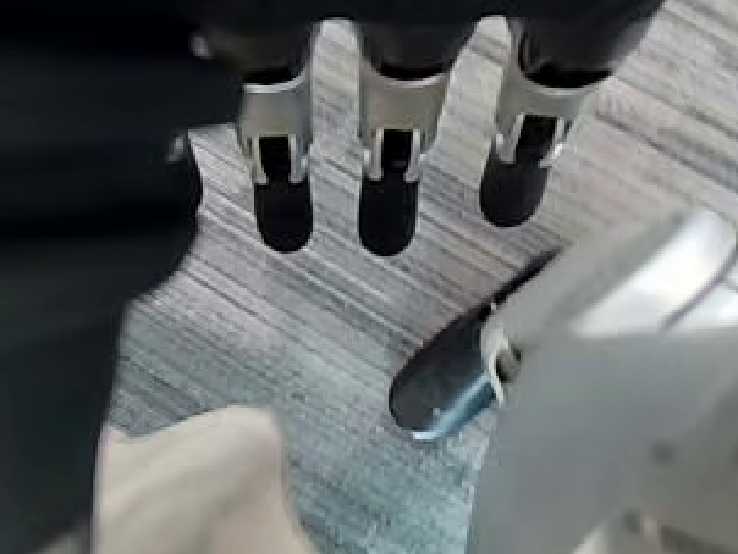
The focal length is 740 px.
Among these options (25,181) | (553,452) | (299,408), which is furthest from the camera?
(299,408)

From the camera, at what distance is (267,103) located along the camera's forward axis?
17.6cm

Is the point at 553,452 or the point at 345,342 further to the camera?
the point at 345,342

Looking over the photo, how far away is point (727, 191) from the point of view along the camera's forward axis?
599 mm

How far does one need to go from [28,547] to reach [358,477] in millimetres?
481

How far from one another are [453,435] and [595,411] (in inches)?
15.65

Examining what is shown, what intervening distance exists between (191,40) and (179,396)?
1.663 ft

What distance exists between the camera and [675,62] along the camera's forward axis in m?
0.61

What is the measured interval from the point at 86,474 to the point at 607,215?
560 millimetres

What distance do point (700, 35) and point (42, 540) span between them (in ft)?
2.14

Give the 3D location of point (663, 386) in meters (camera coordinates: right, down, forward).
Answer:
(0.056, 0.022, 0.148)

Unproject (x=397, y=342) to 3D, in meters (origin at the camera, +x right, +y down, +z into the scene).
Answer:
(0.021, 0.051, 0.561)

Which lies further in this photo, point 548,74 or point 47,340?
point 548,74

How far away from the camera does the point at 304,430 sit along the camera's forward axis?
0.54 metres

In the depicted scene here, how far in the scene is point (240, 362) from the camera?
0.55 m

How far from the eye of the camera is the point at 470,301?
0.57m

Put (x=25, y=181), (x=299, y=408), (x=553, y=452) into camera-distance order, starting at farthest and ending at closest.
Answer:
(x=299, y=408)
(x=553, y=452)
(x=25, y=181)

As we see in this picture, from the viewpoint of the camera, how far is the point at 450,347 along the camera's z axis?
540 millimetres

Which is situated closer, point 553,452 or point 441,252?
point 553,452

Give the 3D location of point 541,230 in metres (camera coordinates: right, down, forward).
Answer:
(0.130, -0.034, 0.587)

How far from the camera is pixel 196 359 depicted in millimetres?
547

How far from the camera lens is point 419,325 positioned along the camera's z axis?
566mm

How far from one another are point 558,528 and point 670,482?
0.02 meters
